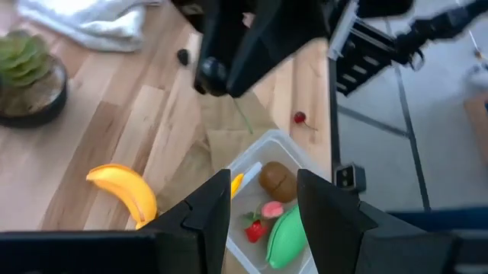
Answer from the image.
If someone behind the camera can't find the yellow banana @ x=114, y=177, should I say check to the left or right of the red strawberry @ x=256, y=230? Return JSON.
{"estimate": "left"}
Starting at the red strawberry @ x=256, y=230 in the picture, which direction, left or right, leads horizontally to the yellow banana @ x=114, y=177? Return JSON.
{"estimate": "left"}
